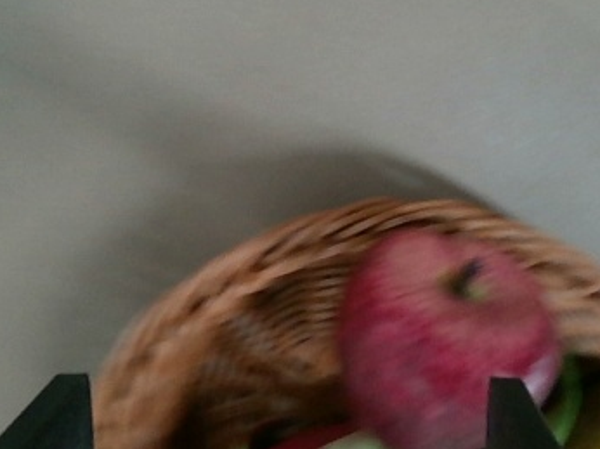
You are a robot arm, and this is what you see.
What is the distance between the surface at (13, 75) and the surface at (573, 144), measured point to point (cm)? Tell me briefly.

The distance from the surface at (13, 75) to the surface at (573, 144) is 25.1 centimetres.

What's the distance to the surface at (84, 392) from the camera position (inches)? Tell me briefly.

The camera is separated from the surface at (84, 392) by 6.0 inches.

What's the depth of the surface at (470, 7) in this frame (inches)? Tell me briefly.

Along the camera's viewing axis, the surface at (470, 7) is 11.2 inches out.

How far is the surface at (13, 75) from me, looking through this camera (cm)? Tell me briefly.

The range from the camera to the surface at (13, 75) is 27.8 centimetres.

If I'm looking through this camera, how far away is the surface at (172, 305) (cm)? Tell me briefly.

The estimated depth of the surface at (172, 305) from the camera is 24.1 centimetres.

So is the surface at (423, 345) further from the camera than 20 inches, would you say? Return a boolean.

false

